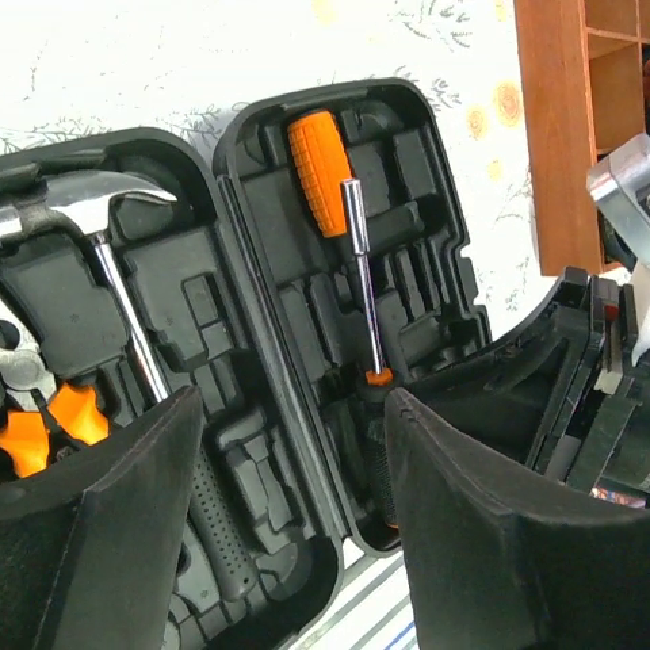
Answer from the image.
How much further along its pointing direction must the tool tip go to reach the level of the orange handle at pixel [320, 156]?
158 mm
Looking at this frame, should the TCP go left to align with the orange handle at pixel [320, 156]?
No
